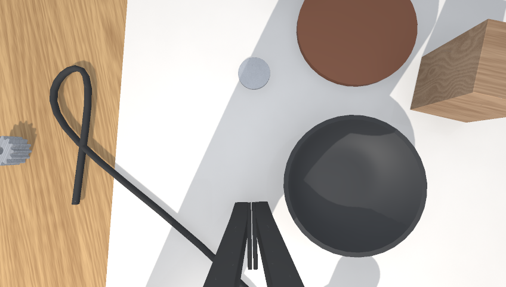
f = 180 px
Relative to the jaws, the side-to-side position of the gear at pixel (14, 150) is 0.182 m to the left.
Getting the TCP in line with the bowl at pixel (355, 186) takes 0.077 m to the right and 0.018 m up.
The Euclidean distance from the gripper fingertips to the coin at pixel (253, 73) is 0.105 m.
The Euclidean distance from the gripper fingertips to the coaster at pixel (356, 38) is 0.153 m.
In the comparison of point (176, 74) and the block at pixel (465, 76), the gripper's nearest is point (176, 74).
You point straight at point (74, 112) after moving 0.145 m to the left and 0.068 m up.
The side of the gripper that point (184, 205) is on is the left.
